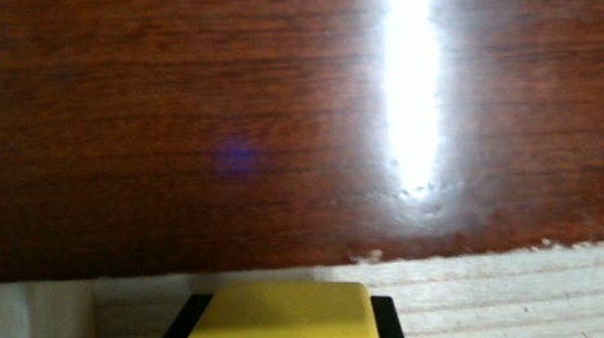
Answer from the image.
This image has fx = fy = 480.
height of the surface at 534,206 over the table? 0.0 inches
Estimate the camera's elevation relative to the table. 4.2 inches
